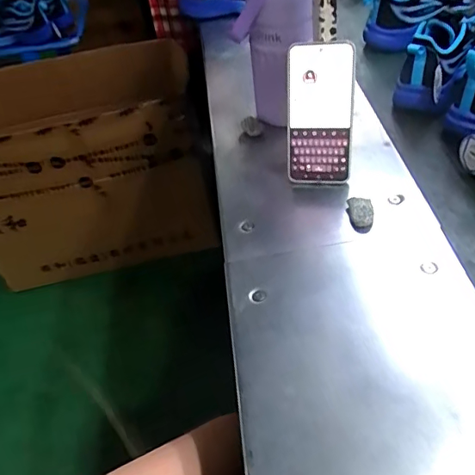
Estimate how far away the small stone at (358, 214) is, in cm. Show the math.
Opposite edges: (360, 197), (360, 228)
Physical size across the view ≈ 3.5 cm
Size in pixels = 228 − 197 = 31 px
Focal length ≈ 500 px
Depth = focal length × physical size / size in pixels = 500 × 3.5 / 31 = 56.5 cm
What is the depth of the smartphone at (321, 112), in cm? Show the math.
Opposite edges: (321, 43), (321, 184)
Physical size across the view ≈ 16.4 cm
Size in pixels = 184 − 43 = 141 px
Depth = focal length × physical size / size in pixels = 500 × 16.4 / 141 = 58.2 cm
